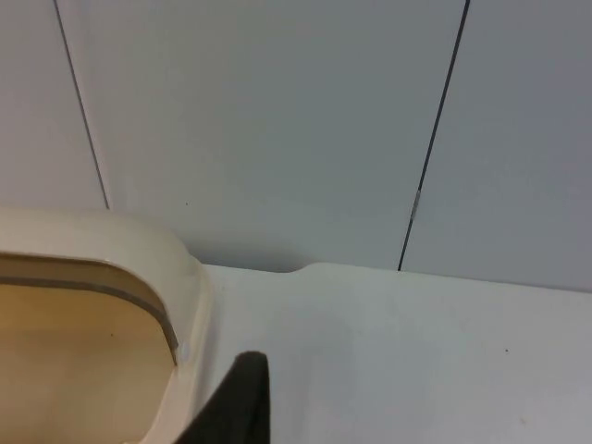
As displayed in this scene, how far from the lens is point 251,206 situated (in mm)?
722

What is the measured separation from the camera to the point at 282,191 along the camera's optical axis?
69.5 centimetres

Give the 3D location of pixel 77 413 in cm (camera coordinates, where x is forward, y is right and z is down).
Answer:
(59.9, -22.9, 18.5)

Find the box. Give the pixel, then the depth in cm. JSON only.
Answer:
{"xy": [186, 296], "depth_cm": 50.1}

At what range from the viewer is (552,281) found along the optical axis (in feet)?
2.441

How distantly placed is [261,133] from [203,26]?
0.132 meters

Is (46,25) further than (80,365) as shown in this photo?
No

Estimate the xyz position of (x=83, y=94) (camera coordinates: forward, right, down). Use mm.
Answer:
(633, -235, -160)

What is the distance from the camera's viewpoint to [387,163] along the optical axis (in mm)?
640

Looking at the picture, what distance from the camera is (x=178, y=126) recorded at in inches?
25.39

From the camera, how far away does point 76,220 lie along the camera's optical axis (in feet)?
1.479

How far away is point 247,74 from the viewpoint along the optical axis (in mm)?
584

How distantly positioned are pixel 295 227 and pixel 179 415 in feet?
1.086

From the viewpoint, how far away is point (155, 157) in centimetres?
68.4

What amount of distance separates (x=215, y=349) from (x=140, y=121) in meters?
0.278

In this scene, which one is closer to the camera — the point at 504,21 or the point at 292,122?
the point at 504,21

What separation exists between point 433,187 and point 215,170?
10.22 inches

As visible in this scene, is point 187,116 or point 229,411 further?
point 187,116
